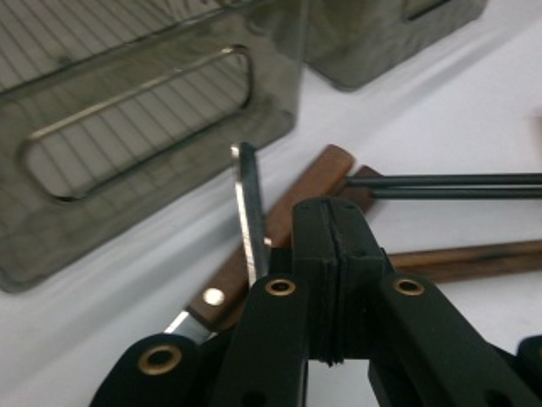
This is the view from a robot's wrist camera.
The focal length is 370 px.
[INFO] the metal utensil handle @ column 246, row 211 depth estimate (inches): 6
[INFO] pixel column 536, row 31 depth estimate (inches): 10
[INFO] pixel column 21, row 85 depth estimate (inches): 4
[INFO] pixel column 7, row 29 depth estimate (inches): 10
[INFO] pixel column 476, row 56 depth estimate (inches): 9
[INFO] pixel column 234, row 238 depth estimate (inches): 6
